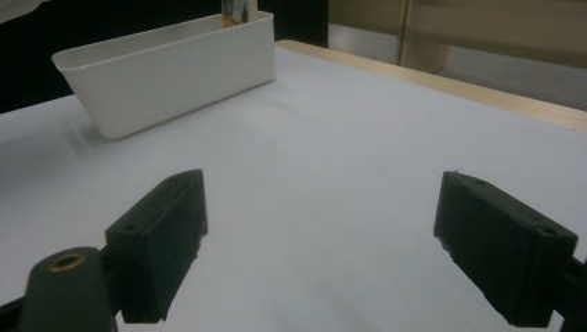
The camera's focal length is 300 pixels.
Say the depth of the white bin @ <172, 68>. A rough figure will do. About 15 inches
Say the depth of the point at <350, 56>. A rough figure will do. About 23 inches
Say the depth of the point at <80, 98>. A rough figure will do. About 13 inches
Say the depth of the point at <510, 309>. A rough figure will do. About 3 inches
